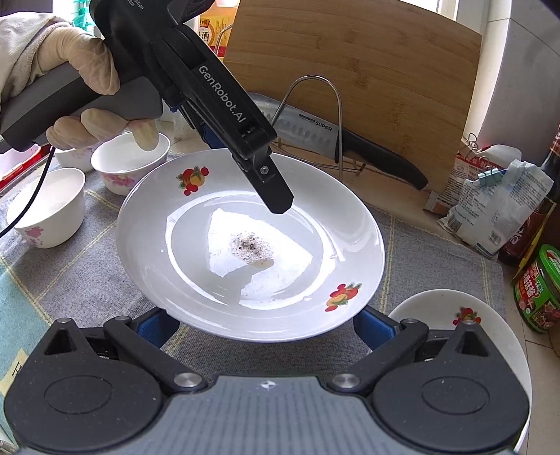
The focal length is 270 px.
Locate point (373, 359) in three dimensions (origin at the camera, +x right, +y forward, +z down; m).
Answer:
(0.026, 0.064, 0.036)

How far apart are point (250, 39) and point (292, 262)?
337mm

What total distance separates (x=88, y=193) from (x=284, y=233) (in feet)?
0.95

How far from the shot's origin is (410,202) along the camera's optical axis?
0.38 m

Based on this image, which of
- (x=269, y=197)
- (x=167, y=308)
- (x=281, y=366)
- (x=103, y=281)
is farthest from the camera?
(x=103, y=281)

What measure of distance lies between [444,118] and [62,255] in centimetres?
48.9

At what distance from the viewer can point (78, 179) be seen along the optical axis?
0.25 m

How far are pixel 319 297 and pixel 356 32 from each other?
1.103 ft

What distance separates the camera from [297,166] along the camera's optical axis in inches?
8.24

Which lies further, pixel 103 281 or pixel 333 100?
pixel 333 100

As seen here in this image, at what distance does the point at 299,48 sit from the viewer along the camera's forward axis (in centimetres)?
30.6

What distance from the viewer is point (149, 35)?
0.334ft

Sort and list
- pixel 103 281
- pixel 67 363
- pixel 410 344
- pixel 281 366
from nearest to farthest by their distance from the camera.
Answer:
pixel 67 363, pixel 410 344, pixel 281 366, pixel 103 281

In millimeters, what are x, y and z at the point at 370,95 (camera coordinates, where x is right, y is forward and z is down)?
(118, 302, -171)

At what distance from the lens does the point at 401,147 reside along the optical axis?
0.31 m

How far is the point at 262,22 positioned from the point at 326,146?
0.694 ft

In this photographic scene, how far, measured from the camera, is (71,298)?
0.619 feet

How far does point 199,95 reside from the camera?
10.9 cm

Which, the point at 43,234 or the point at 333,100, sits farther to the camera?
the point at 333,100

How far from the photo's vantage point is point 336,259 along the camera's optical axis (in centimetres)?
16.8

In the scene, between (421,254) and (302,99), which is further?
(302,99)

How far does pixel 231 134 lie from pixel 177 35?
62mm

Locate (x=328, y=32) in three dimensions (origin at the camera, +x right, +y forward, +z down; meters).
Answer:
(0.069, 0.286, -0.264)
